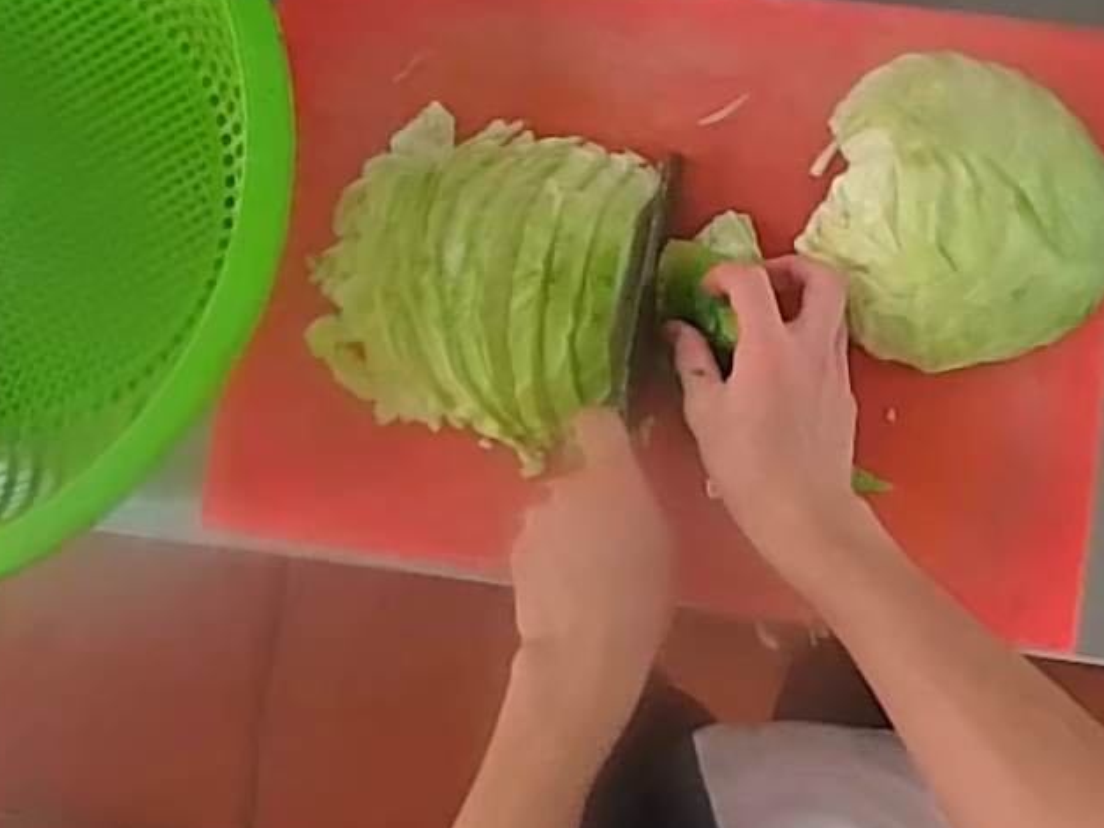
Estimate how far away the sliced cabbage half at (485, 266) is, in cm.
58.7
